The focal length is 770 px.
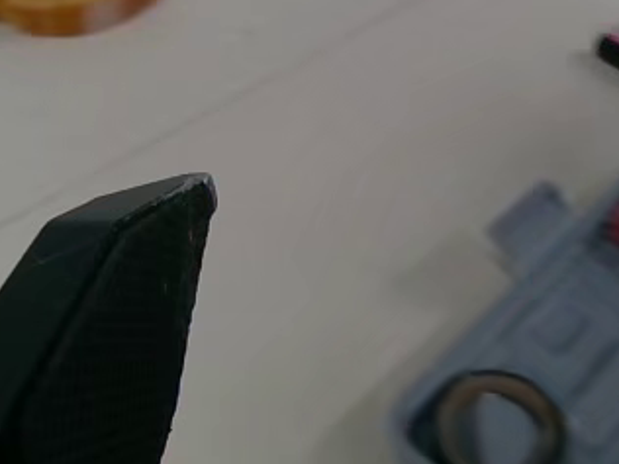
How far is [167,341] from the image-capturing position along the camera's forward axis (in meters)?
0.088

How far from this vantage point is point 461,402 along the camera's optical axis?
255 mm

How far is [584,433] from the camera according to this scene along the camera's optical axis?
24.7cm

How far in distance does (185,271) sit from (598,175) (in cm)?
29.0

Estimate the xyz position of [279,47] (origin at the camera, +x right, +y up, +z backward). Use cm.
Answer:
(-1.7, 10.3, -43.0)

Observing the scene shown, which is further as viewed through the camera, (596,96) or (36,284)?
(596,96)

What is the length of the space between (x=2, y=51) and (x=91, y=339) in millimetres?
412

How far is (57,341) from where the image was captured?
6.6 centimetres

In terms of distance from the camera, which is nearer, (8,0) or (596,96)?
(596,96)

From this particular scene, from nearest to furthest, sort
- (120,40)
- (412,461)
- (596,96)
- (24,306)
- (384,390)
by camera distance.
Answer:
1. (24,306)
2. (412,461)
3. (384,390)
4. (596,96)
5. (120,40)

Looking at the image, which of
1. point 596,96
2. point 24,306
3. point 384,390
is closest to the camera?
point 24,306

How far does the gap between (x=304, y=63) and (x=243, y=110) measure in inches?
1.95

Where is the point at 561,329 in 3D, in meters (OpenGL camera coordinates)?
(0.090, -0.035, -0.274)

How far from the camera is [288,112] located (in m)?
0.389

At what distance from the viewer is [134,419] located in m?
0.079

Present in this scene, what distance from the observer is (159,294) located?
0.279ft

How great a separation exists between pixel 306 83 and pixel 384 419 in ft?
0.662

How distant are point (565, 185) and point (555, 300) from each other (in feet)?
0.254

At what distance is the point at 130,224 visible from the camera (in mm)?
80

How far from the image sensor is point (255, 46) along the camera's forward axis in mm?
433

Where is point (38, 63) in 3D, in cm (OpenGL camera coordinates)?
(-14.6, 9.2, -43.0)

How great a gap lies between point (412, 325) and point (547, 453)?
2.75 inches

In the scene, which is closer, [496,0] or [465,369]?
[465,369]
